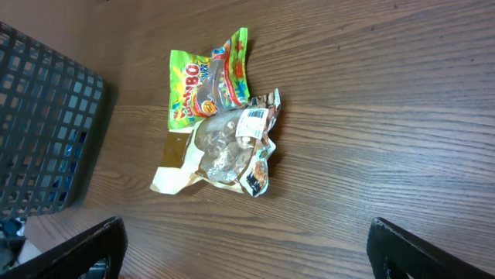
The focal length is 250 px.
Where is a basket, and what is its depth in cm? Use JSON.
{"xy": [57, 101], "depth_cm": 53.7}
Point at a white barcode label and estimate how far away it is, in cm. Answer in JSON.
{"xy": [251, 124], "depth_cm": 35.1}
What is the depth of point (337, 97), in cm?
32.6
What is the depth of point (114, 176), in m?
0.57
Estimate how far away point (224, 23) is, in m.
0.48
